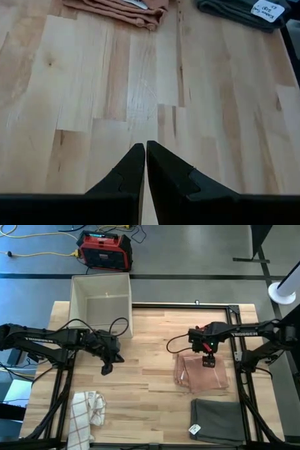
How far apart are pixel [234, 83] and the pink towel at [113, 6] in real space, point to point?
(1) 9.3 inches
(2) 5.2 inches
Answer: (1)
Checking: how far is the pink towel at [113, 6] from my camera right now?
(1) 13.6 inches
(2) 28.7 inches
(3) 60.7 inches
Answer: (1)
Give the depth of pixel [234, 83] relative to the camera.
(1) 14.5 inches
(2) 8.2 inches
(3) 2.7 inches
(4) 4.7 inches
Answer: (1)
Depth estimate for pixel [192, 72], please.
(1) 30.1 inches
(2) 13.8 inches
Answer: (2)
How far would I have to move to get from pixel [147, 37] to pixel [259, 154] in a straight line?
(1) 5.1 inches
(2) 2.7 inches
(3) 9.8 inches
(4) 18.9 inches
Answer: (3)
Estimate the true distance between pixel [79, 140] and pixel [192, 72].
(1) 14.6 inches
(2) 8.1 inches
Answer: (2)
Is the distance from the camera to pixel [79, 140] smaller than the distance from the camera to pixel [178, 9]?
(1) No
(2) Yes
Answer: (2)
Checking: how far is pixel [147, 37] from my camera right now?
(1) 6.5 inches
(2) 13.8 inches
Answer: (2)
